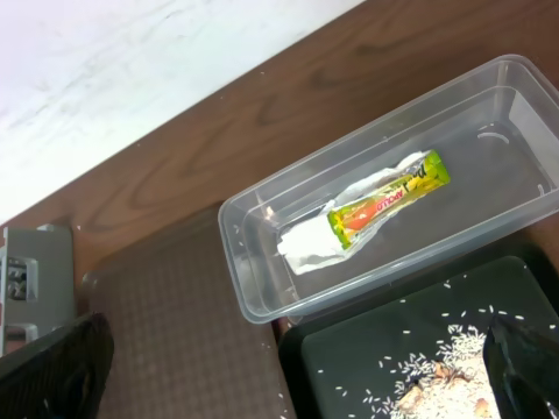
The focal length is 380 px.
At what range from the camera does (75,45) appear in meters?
0.47

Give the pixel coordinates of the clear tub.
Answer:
[507,139]

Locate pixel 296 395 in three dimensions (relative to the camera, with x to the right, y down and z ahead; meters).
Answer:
(0.019, 0.202, 0.409)

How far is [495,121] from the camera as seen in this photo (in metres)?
0.39

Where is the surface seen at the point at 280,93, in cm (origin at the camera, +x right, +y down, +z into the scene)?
(0.2, -16.7, 54.4)

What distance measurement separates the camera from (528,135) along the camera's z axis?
1.167ft

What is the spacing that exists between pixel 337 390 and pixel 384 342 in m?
0.07

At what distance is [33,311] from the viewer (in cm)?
53.7

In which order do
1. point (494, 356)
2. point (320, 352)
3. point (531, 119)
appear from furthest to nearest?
point (320, 352) → point (531, 119) → point (494, 356)

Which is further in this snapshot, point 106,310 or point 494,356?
point 106,310

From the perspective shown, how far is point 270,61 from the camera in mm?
568

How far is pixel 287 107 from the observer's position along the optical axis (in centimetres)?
53.2

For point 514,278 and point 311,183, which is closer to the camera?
point 514,278

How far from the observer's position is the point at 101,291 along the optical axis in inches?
22.78

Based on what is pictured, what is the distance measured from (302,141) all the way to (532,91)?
268mm

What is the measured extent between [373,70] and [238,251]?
297 mm

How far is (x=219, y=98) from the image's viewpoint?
0.59 m

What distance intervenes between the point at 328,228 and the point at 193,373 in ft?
0.82
